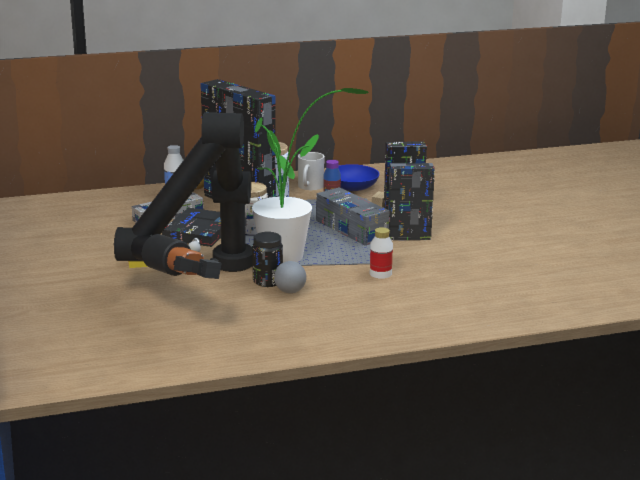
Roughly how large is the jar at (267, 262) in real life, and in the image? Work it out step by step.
Actual size ≈ 11.3 cm
Edge pixels: (267, 232), (267, 286)
Apparent size = 286 - 232 = 54 px
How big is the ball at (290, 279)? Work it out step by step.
Actual size ≈ 6.3 cm
Edge pixels: (290, 261), (290, 292)
Apparent size = 292 - 261 = 31 px
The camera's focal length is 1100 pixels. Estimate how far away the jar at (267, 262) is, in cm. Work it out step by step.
Depth = focal length · actual size / apparent size = 1100 · 11.3 / 54 = 230.2 cm
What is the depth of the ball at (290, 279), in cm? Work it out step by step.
Depth = focal length · actual size / apparent size = 1100 · 6.3 / 31 = 223.5 cm
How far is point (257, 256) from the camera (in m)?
2.273
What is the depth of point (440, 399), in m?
3.071
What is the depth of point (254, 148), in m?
2.586
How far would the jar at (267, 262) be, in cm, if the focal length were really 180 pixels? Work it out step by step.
Depth = focal length · actual size / apparent size = 180 · 11.3 / 54 = 37.7 cm
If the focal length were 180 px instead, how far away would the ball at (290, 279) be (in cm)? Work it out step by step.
Depth = focal length · actual size / apparent size = 180 · 6.3 / 31 = 36.6 cm
